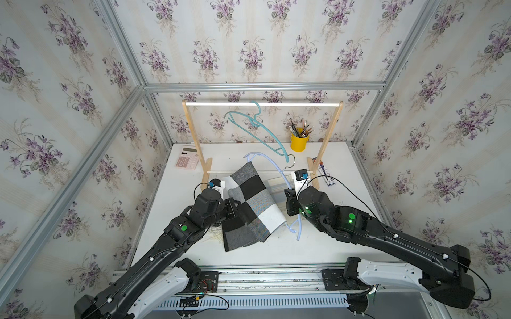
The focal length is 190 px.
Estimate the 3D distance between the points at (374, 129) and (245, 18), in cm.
88.2
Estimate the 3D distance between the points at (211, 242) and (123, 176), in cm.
47.9
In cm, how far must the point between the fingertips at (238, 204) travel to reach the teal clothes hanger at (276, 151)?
26.8
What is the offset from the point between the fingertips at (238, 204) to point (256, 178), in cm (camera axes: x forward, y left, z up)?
4.6, -6.9, 9.4
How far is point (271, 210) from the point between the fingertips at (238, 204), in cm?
12.7
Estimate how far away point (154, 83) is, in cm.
96.4
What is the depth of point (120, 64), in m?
0.825
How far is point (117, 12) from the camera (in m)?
0.745
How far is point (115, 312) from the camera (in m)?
0.390
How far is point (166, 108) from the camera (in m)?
1.079
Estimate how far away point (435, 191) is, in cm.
75.1
